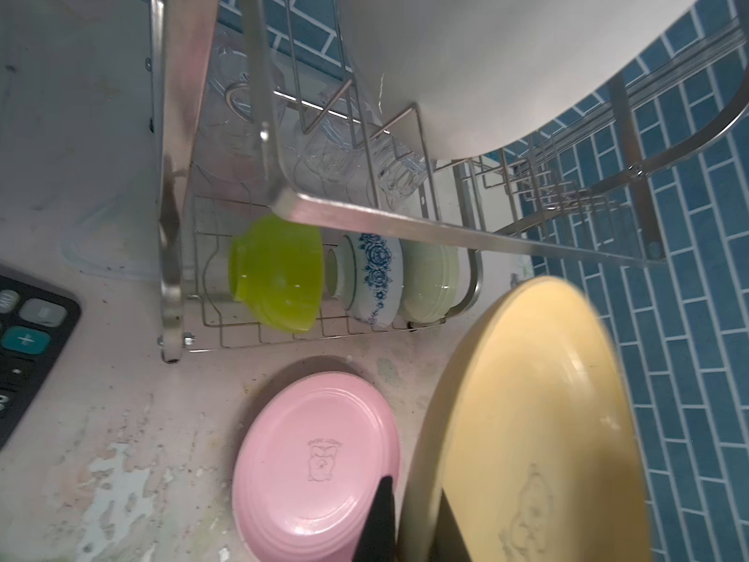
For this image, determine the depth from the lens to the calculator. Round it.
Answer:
25 cm
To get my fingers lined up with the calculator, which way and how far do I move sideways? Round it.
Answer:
29 cm left
